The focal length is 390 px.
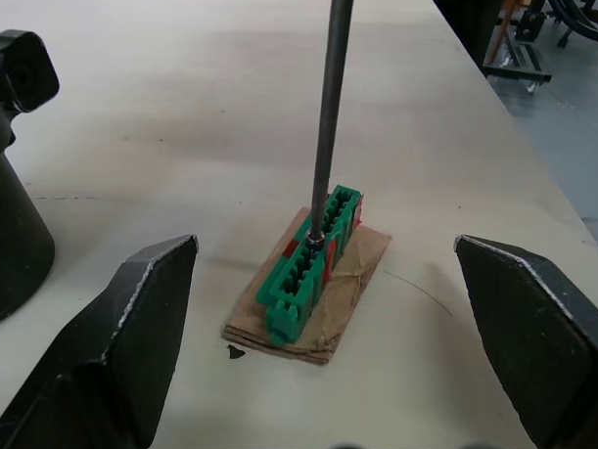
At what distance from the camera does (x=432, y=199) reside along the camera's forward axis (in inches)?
5.45

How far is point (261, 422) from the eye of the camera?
0.084 metres

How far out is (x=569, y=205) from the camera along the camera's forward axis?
13.7 cm

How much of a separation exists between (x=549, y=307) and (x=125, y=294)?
0.073 metres

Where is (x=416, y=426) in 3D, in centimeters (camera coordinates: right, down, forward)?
(2.6, 4.4, 8.4)

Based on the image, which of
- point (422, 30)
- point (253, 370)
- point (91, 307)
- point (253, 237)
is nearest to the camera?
point (91, 307)

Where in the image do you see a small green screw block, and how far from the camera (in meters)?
[311, 259], 0.096 meters

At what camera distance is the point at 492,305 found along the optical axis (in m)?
0.083

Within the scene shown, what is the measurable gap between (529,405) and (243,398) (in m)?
0.058

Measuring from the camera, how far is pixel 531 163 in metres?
0.157

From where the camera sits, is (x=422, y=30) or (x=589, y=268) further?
(x=422, y=30)

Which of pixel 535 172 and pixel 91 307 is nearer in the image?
pixel 91 307

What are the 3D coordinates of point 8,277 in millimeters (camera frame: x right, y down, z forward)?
(-74, 14, 97)

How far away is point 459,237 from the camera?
9.9 centimetres

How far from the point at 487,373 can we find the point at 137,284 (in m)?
0.082

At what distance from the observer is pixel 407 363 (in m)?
0.095

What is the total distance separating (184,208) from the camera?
0.131 m

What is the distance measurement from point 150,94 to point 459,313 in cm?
16.8
